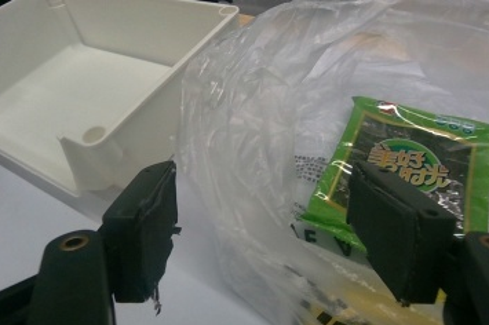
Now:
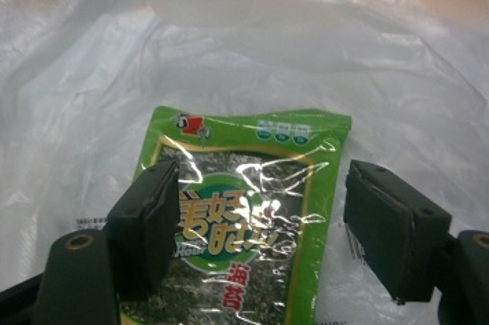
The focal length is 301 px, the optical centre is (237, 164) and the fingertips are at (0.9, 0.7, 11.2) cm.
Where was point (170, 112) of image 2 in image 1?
[369, 99]
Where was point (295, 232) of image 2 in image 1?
[464, 183]
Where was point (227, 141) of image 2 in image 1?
[413, 122]
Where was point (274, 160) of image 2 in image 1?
[447, 140]
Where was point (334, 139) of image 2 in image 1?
out of view
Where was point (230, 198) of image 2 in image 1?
[413, 155]
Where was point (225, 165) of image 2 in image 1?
[410, 136]
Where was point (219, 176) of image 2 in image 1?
[405, 141]
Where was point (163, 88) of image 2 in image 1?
[356, 85]
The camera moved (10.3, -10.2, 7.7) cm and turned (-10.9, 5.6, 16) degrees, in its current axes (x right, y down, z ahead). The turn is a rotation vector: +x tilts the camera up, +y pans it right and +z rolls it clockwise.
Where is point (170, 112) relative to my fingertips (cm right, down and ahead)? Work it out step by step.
In image 1: (369, 99)
Lens distortion: small
With the camera's turn undone = (369, 99) rotated by (10.9, -5.6, -16) degrees = (312, 8)
Parallax in x = 312 - 170 = 142 px
Pixels from centre = 312 - 237 = 75 px
Depth = (focal length * move right - pixels from centre * move ahead) / parallax = (301 * 10.3 - 75 * 7.7) / 142 = (3100.3 - 577.5) / 142 = 2522.8 / 142 = 17.8 cm
Right of the camera = (x - centre x) * depth / focal length = (170 - 237) * 17.8 / 301 = -4.0 cm
Down from the camera = (y - centre y) * depth / focal length = (112 - 164) * 17.8 / 301 = -3.1 cm
Offset = (right, down, depth) - fingertips = (-4.0, -3.1, 17.8) - (0.9, 0.7, 11.2) = (-4.9, -3.8, 6.6) cm
Would the fingertips close on that exact spot? no
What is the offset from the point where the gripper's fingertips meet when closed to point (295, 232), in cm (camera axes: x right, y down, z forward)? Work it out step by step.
In image 1: (464, 183)
Lens distortion: small
With the camera's turn undone = (464, 183) rotated by (10.9, -5.6, -16) degrees = (415, 70)
Parallax in y = 70 - 232 = -162 px
Pixels from centre = 70 - 164 = -94 px
Depth = (focal length * move down - pixels from centre * move ahead) / parallax = (301 * (-10.2) - (-94) * 7.7) / (-162) = (-3070.2 - (-723.8)) / (-162) = -2346.4 / (-162) = 14.5 cm
Right of the camera = (x - centre x) * depth / focal length = (295 - 237) * 14.5 / 301 = 2.8 cm
Down from the camera = (y - centre y) * depth / focal length = (232 - 164) * 14.5 / 301 = 3.3 cm
Offset = (right, down, depth) - fingertips = (2.8, 3.3, 14.5) - (0.9, 0.7, 11.2) = (1.9, 2.6, 3.3) cm
Would the fingertips close on that exact spot? no
